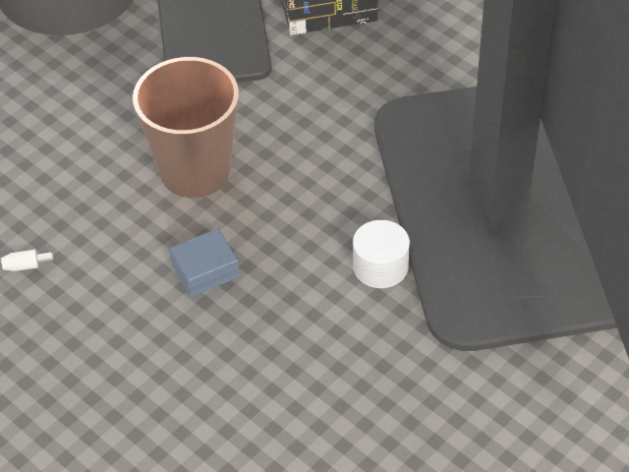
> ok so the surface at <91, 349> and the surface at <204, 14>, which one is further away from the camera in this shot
The surface at <204, 14>.
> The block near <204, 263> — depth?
1.030 metres.
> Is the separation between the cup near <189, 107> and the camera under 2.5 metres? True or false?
True.
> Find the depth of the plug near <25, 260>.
1.045 metres.
